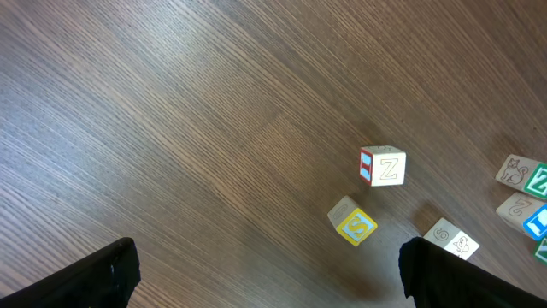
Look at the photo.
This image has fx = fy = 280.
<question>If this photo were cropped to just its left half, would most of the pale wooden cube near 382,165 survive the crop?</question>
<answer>no</answer>
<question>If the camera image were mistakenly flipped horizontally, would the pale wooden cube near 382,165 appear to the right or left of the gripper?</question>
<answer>left</answer>
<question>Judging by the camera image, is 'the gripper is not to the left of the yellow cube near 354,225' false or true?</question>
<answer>false</answer>
